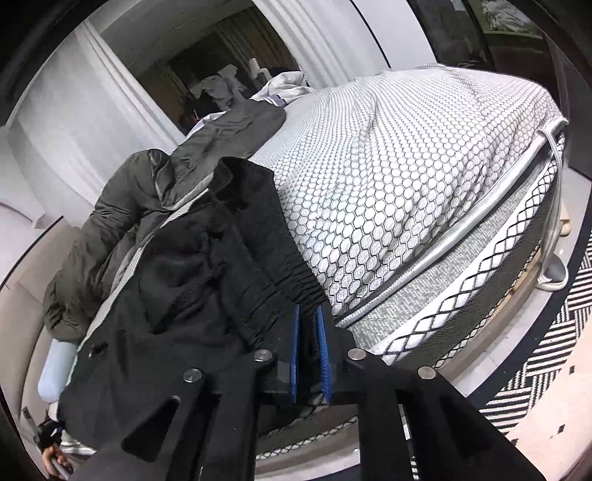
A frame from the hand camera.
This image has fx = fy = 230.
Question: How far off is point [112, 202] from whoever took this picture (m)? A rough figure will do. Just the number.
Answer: 0.75

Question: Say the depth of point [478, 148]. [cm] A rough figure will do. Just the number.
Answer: 14

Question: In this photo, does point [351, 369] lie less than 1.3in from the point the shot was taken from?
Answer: No

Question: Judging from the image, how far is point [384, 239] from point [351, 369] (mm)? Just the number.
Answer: 97

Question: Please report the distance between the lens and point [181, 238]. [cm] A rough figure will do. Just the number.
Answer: 29

